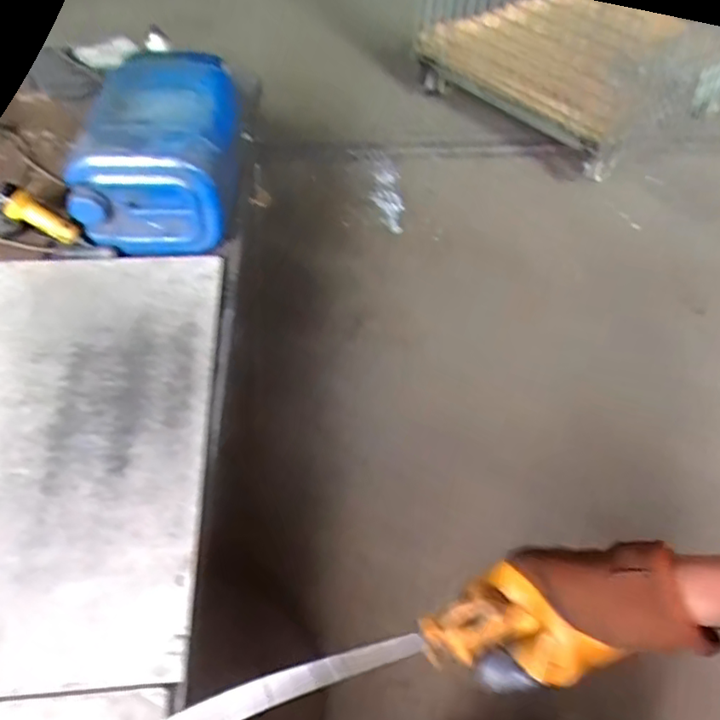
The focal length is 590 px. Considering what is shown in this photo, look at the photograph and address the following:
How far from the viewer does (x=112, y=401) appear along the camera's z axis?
978mm

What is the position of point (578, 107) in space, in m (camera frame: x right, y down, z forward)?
(0.698, -0.807, 1.878)

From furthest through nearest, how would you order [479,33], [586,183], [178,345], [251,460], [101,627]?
[586,183]
[479,33]
[251,460]
[178,345]
[101,627]

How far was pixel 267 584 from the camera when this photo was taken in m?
1.248

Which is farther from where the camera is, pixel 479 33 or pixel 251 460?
pixel 479 33

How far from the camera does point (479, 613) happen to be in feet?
1.170

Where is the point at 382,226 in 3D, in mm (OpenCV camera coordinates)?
(76, -452, 1992)

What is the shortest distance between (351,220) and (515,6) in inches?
31.09

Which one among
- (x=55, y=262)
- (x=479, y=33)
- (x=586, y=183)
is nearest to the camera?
(x=55, y=262)

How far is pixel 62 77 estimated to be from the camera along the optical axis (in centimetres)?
154.9

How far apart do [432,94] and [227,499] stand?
1.680 meters

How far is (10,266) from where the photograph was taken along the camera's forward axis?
118.4cm

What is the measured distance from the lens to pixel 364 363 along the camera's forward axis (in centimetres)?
147.3

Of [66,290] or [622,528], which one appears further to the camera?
[622,528]

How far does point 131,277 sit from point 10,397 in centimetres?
31.1

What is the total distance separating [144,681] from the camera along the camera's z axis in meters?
0.729

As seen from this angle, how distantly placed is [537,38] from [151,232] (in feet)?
3.708

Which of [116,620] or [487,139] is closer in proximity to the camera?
[116,620]

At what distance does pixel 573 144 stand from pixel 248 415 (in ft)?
4.853

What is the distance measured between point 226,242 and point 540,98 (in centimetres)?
128.2

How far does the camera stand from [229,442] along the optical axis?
131.0cm

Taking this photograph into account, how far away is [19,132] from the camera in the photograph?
4.736 feet

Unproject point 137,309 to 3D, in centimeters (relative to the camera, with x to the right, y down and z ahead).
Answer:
(-42.5, -9.7, 112.3)
